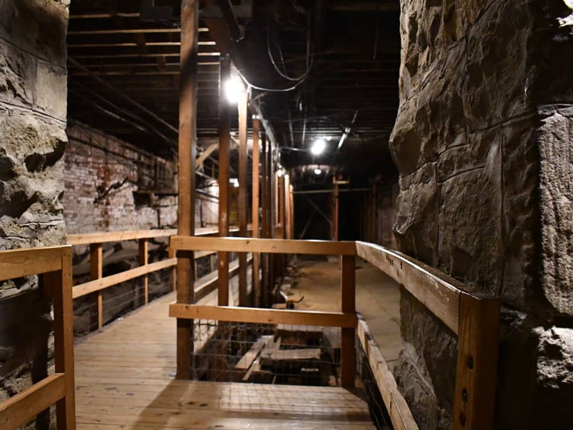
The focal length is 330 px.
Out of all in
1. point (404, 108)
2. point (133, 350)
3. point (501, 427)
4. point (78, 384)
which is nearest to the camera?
point (501, 427)

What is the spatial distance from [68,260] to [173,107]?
641 cm

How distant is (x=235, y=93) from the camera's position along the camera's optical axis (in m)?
5.53

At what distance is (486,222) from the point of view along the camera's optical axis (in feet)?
3.11

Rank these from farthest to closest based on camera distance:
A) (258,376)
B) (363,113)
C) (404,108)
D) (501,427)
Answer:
(363,113)
(258,376)
(404,108)
(501,427)

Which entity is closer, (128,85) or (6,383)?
(6,383)

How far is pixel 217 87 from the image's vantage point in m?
5.76

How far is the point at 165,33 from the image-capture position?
434cm

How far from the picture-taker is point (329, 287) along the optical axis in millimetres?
7977

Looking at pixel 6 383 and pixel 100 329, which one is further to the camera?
pixel 100 329

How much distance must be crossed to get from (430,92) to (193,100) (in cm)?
195

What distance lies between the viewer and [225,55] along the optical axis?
4.09 meters

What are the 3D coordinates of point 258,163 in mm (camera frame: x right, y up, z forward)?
(-541, 970, 6128)

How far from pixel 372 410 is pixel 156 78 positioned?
568cm

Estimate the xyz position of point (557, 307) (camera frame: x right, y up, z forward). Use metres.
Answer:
(0.58, -0.20, 0.73)

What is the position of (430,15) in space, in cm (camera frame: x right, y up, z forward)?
(60, 83, 139)

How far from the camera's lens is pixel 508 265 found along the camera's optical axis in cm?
84

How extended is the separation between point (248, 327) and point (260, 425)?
348 centimetres

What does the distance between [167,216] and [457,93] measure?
1088 centimetres

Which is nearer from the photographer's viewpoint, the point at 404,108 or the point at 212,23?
the point at 404,108

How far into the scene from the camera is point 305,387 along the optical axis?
235 cm

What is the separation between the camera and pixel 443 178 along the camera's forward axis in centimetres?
126

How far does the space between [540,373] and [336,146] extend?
1056cm
